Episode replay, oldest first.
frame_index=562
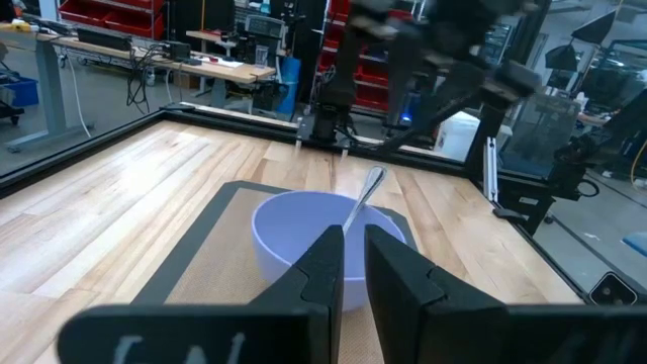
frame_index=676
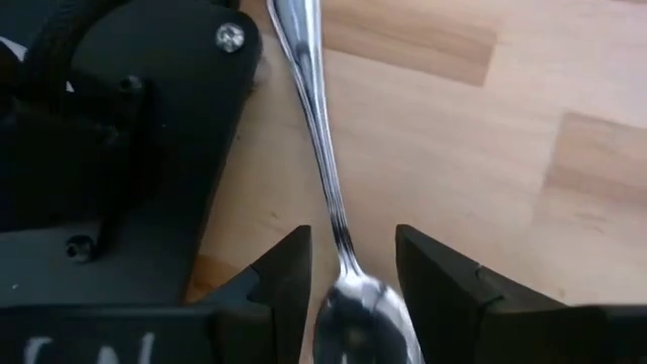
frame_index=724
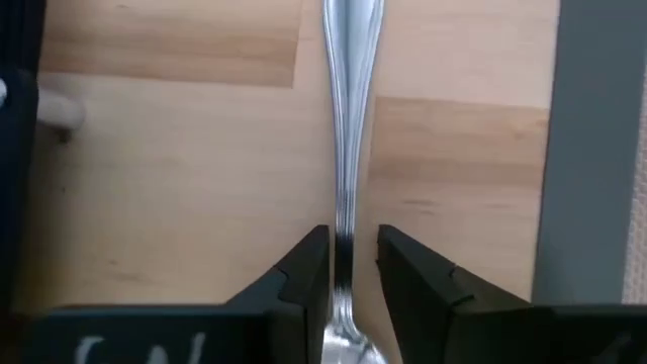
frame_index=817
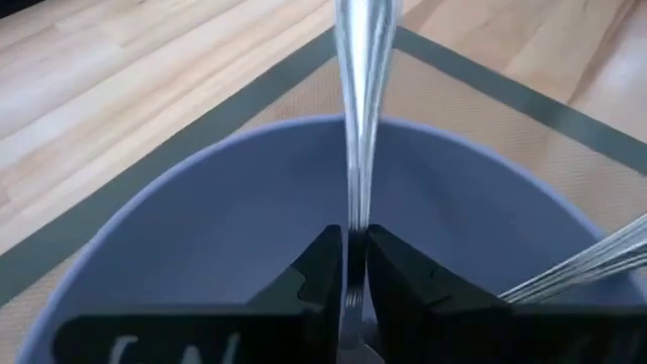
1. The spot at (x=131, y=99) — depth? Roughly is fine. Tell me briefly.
Looks like 22 centimetres.
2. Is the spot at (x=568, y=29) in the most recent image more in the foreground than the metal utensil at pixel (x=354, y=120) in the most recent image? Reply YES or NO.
NO
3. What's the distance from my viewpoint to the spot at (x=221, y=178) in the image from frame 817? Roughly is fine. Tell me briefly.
Roughly 11 centimetres.
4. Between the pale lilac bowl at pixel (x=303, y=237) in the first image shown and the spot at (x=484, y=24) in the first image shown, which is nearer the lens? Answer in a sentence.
The spot at (x=484, y=24) in the first image shown is nearer the lens.
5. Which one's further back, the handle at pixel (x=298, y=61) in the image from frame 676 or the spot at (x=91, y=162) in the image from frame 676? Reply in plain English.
Looks like the handle at pixel (x=298, y=61) in the image from frame 676.
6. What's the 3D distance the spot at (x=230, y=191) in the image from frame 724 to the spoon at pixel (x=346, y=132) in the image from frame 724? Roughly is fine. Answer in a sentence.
That's roughly 5 centimetres.
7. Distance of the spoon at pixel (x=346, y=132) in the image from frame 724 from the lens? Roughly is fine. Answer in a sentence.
It's 11 centimetres away.
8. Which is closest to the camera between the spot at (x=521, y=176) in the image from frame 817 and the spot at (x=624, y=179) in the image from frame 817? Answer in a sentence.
That would be the spot at (x=521, y=176) in the image from frame 817.
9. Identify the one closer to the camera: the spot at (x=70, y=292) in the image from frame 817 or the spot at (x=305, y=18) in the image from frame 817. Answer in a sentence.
The spot at (x=70, y=292) in the image from frame 817 is closest.
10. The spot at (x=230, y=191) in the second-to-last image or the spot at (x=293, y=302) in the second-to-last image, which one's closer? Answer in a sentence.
The spot at (x=293, y=302) in the second-to-last image is the nearer one.
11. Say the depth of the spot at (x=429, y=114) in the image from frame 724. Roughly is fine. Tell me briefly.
About 11 centimetres.
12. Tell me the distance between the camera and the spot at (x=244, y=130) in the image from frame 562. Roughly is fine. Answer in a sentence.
Its depth is about 75 centimetres.
